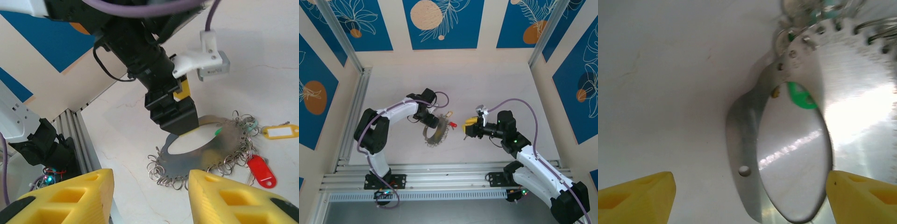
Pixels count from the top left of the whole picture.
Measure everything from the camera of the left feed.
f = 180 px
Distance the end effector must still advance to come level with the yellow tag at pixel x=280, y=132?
Something like 16.8 centimeters.
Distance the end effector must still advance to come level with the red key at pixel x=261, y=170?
Something like 12.1 centimeters.
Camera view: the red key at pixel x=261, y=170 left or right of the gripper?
Hmm, right.
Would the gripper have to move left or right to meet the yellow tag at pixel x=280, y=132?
I'm going with right.
